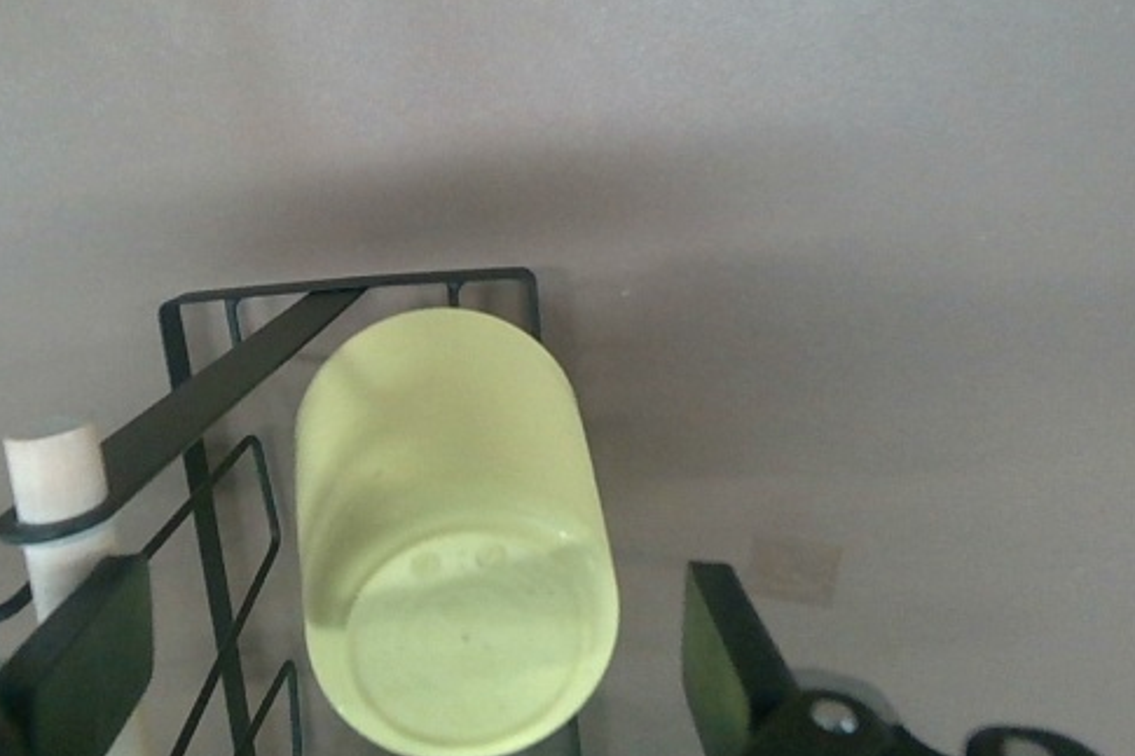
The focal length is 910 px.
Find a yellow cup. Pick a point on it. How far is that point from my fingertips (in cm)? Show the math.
Where the fingertips would meet: at (426, 581), depth ≈ 16.4 cm
Yellow cup: at (462, 600), depth ≈ 16.0 cm
Ahead = object depth - fingertip depth = 16.0 - 16.4 = -0.4 cm
Right of the fingertips ≈ 0.7 cm
Down from the fingertips ≈ 0.2 cm
Distance = √(ahead² + right² + down²) = √((-0.4)² + 0.7² + 0.2²) = 0.8 cm
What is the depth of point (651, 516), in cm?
31.4
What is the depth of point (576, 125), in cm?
29.4
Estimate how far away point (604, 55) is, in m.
0.289
